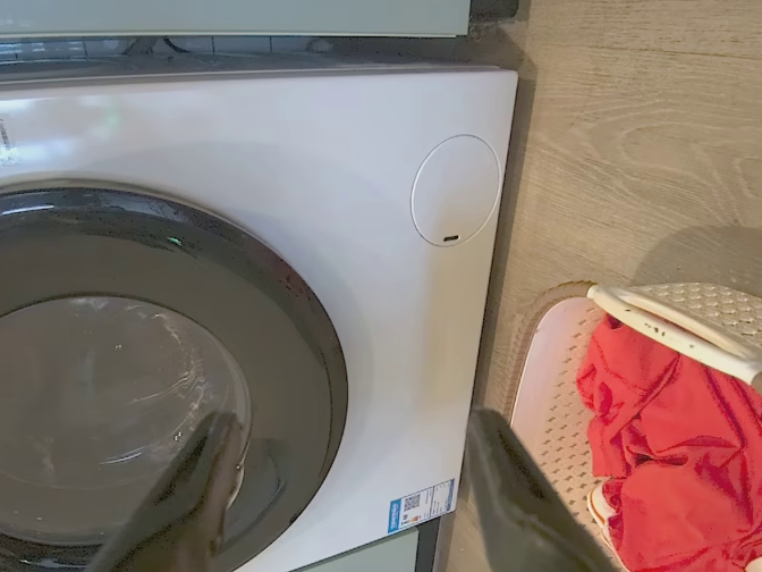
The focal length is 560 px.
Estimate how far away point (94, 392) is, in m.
0.552
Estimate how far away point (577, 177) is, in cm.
55.5
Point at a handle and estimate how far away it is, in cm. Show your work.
Pixel: (644, 311)
Edges: (591, 288), (760, 370)
Span in the image = sqrt((760 - 591)^2 + (370 - 288)^2) = 188 px
Physical span: about 10.4 cm
Distance from the camera = focal length * physical span / span in the image = 560 * 10.4 / 188 = 31.0 cm
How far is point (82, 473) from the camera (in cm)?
59.0
